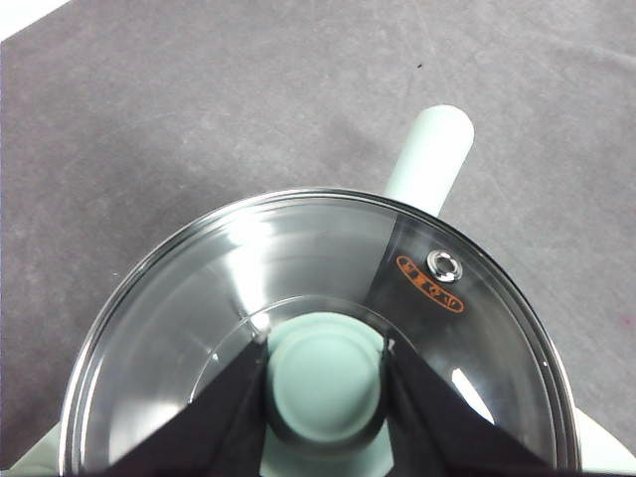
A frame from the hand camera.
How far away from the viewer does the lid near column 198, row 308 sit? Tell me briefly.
About 0.168 meters from the camera.
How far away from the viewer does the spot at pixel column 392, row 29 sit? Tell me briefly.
About 0.421 meters from the camera.
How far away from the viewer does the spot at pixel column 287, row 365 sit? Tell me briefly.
About 0.104 meters from the camera.
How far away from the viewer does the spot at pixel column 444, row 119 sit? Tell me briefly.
About 0.225 meters from the camera.
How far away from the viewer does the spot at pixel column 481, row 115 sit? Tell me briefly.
About 0.382 meters from the camera.
